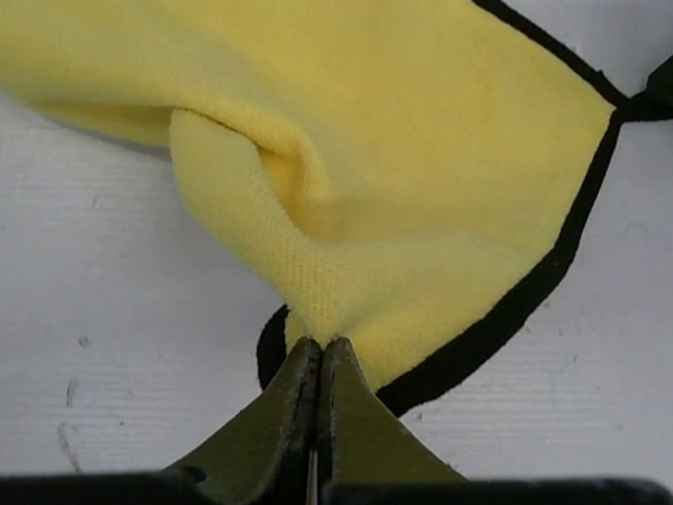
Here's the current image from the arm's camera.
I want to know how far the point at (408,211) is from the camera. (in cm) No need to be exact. The camera is 28 centimetres from the point at (408,211).
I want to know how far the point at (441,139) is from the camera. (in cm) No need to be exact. About 29 centimetres.
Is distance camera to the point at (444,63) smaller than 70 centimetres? yep
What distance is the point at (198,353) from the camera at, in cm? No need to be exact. Estimated at 28 centimetres.
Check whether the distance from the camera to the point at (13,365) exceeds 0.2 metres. yep
